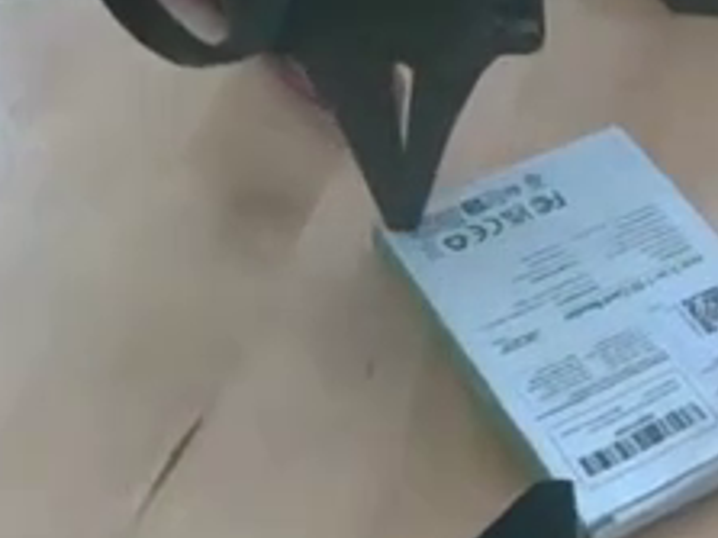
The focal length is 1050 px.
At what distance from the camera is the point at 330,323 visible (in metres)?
0.300

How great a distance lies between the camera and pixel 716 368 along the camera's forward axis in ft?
0.867

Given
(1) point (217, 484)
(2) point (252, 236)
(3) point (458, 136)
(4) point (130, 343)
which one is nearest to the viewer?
(1) point (217, 484)

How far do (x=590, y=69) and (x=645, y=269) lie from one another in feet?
0.374

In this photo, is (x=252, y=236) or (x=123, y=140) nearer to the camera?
(x=252, y=236)

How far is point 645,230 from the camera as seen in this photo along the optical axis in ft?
0.982

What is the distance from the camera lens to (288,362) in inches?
11.47

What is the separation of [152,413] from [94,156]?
0.329 feet

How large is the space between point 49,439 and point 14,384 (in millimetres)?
21

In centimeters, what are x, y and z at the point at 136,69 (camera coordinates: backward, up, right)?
(-37.7, 6.4, -6.9)

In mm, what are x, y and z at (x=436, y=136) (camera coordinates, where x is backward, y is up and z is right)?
(-282, 34, 21)

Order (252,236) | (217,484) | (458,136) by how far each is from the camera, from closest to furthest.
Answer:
1. (217,484)
2. (252,236)
3. (458,136)

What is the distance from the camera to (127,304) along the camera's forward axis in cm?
30.7

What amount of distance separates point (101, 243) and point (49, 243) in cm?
1.4

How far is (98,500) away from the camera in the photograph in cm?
26.4

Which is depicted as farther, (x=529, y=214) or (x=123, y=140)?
(x=123, y=140)

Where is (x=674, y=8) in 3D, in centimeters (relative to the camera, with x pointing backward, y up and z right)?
(-40.2, 10.2, 12.2)

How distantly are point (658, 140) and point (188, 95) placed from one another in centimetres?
15.5

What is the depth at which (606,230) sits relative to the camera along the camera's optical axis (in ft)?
0.983

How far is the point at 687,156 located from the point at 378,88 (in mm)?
130

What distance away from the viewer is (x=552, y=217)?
304 millimetres

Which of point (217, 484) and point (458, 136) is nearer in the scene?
point (217, 484)

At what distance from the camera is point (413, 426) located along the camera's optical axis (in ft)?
0.901
